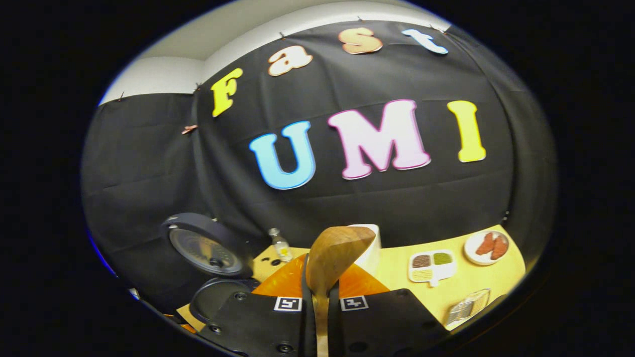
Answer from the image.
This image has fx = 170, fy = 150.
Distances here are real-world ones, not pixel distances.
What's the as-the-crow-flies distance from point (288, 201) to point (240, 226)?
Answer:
416 mm
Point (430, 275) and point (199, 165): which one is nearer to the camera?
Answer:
point (430, 275)
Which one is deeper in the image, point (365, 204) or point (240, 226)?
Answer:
point (240, 226)
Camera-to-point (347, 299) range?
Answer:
62 mm
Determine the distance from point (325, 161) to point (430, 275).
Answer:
617 mm
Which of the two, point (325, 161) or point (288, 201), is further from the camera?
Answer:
point (288, 201)
